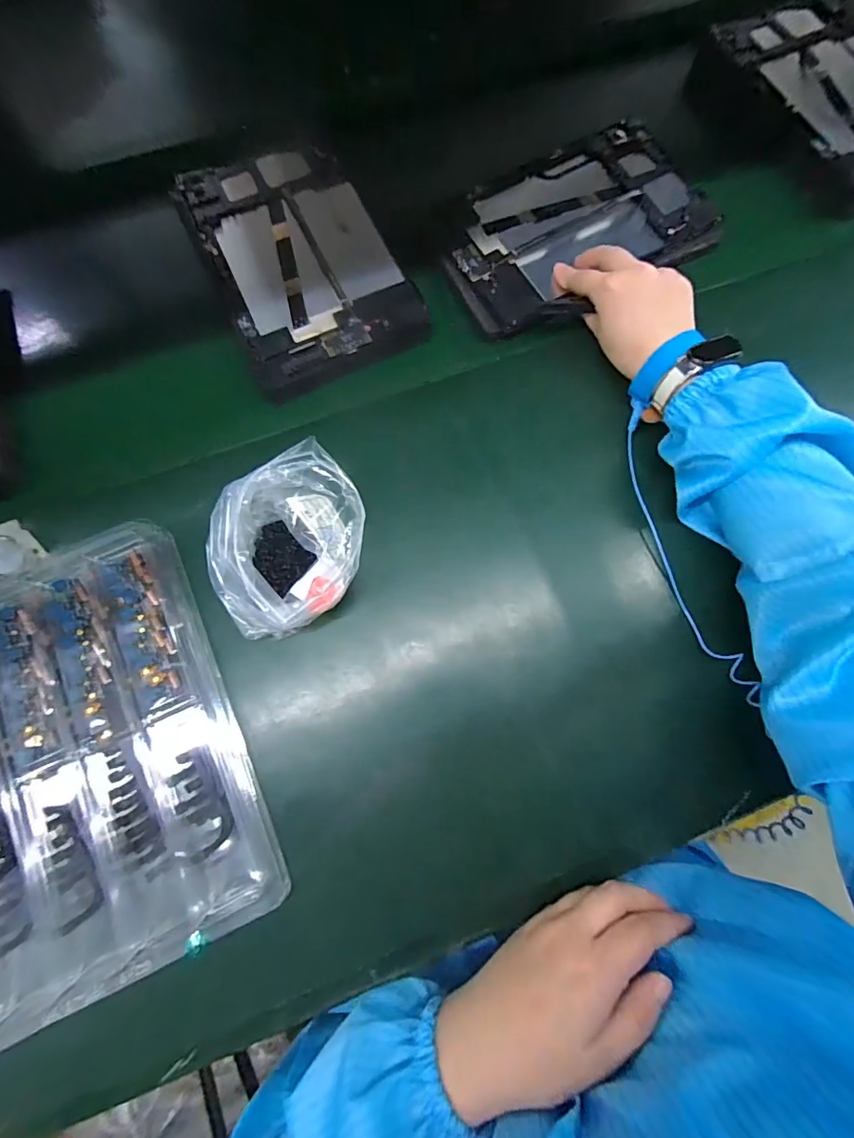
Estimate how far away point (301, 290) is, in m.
0.400
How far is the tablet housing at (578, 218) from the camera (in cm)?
41.7
